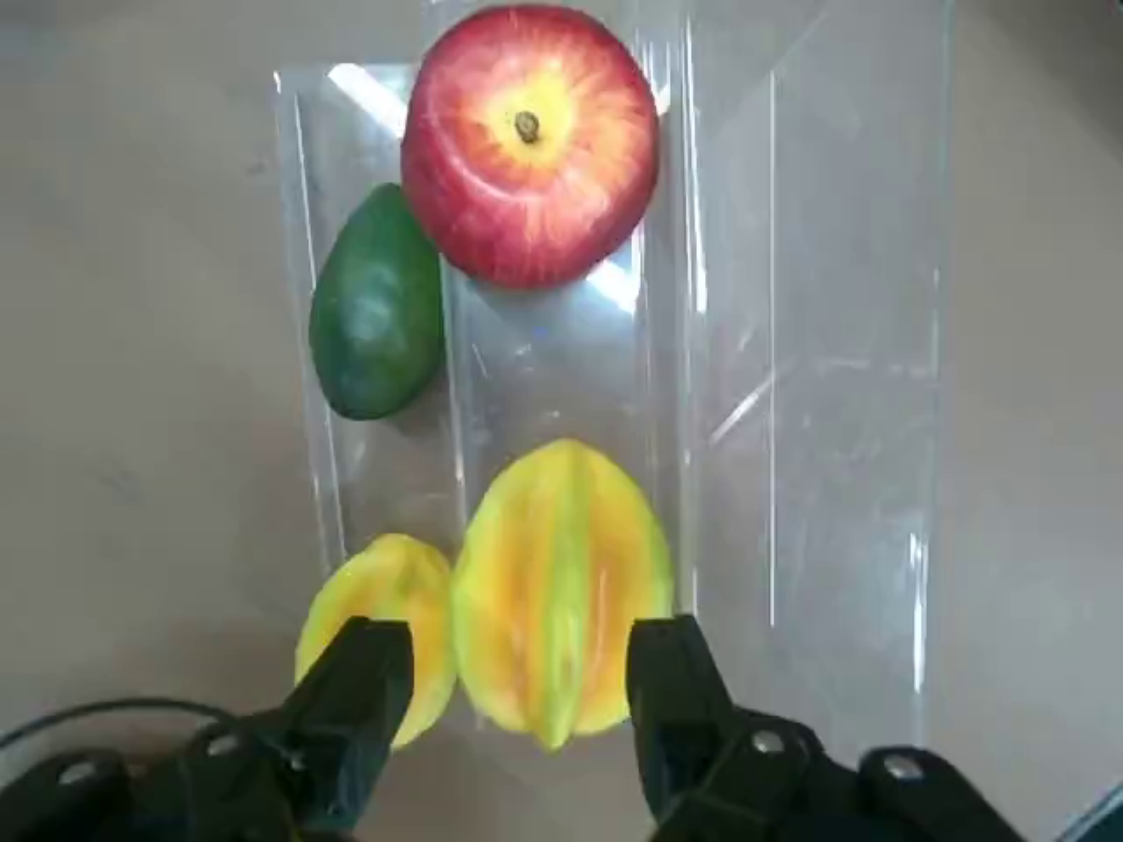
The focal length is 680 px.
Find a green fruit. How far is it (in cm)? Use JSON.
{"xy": [372, 323], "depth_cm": 26.4}
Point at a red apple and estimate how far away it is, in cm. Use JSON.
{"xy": [530, 142], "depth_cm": 18.2}
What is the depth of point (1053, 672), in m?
0.38
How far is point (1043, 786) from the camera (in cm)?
38.9
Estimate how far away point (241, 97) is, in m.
0.33
